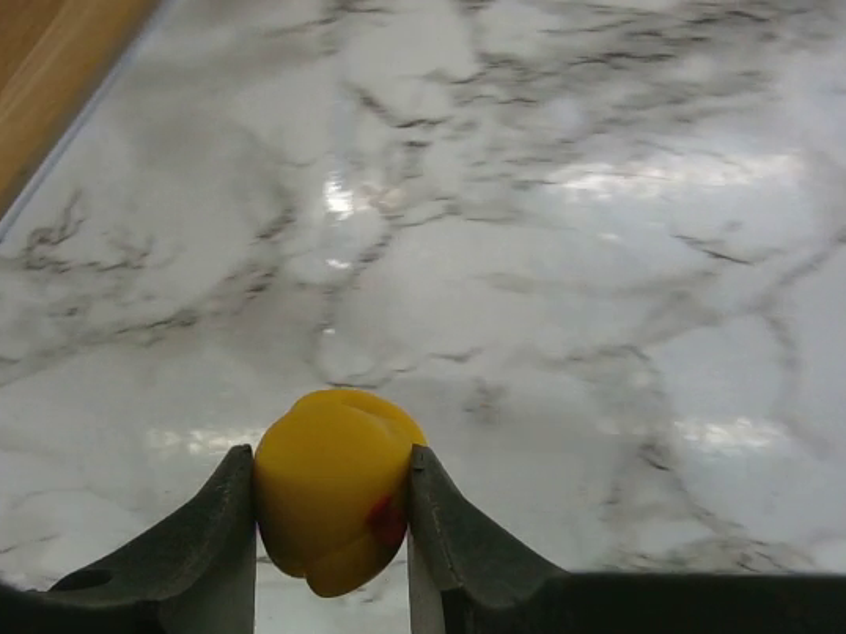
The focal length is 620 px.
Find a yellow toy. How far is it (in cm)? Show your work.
Location: (334, 457)
Opposite edges: (309, 586), (353, 390)
Span in the image = √((353 − 309)² + (586 − 390)²) = 201 px
Actual span ≈ 4.4 cm
Depth = focal length × actual span / span in the image = 620 × 4.4 / 201 = 13.6 cm
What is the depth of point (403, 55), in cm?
19.8
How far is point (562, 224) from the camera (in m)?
0.201
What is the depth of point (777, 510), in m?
0.209
